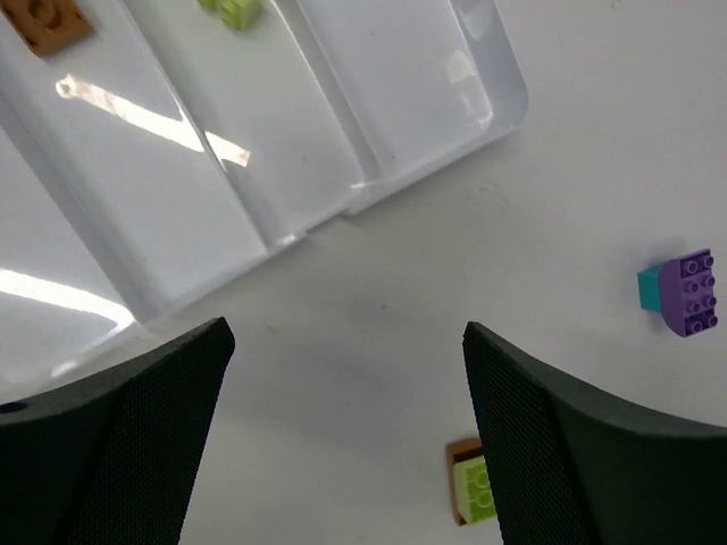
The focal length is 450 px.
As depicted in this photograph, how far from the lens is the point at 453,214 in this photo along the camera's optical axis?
0.313 metres

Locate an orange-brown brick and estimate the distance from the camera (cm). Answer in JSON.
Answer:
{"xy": [46, 23], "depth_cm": 22.5}

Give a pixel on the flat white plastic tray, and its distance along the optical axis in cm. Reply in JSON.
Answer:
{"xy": [398, 102], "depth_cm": 28.9}

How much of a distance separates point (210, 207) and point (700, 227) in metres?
0.390

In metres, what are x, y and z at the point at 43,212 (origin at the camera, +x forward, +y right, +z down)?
(0.246, -0.178, -0.035)

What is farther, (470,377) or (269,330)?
(269,330)

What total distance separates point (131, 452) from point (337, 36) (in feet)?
0.860

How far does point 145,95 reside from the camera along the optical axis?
0.251 m

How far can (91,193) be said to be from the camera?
25.1 cm

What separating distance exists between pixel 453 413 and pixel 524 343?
7.7 cm

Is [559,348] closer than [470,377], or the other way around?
[470,377]

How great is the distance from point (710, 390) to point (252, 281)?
41.7 cm

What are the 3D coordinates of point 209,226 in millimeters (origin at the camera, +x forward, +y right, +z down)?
(270, -93, -30)

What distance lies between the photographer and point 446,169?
1.008 feet

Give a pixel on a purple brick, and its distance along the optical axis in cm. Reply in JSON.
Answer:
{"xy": [688, 293], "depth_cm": 32.8}

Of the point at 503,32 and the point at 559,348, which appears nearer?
the point at 503,32

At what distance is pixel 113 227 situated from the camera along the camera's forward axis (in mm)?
256

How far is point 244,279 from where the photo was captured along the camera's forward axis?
28.4cm

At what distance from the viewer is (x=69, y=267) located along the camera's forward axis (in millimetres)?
253

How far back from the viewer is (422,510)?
34.1 cm
